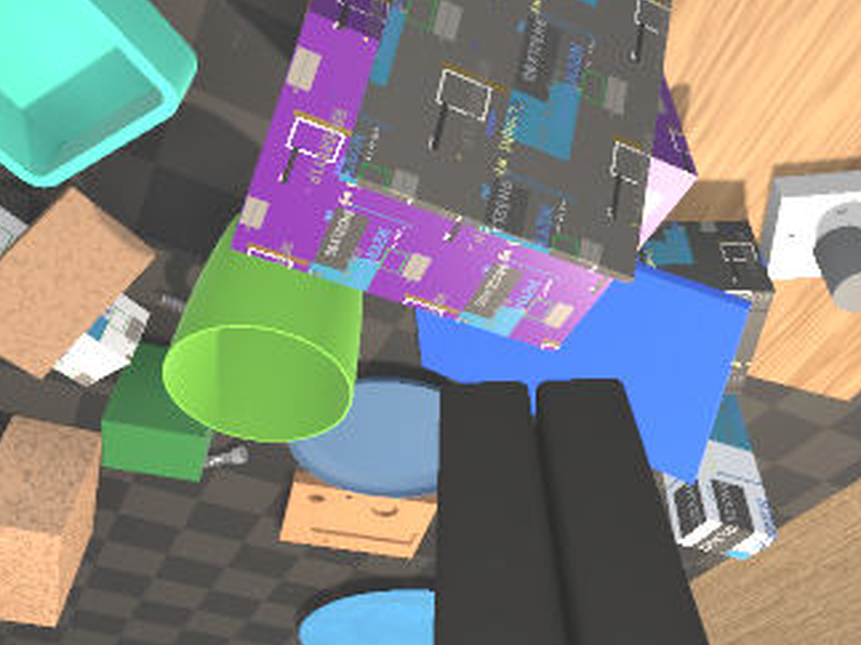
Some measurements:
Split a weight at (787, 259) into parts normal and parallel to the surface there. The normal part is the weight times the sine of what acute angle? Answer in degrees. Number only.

90

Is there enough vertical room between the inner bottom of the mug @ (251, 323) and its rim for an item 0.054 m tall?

Yep.

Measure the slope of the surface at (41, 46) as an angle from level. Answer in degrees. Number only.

0

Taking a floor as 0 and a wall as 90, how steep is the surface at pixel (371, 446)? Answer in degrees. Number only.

0

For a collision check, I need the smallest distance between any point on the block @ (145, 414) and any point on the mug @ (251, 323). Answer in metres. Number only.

0.037

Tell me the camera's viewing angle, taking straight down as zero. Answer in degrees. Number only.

47

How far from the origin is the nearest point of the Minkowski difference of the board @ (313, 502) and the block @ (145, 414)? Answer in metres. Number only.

0.096

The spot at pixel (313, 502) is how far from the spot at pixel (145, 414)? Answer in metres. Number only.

0.198

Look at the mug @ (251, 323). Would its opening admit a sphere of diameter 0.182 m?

Nope.

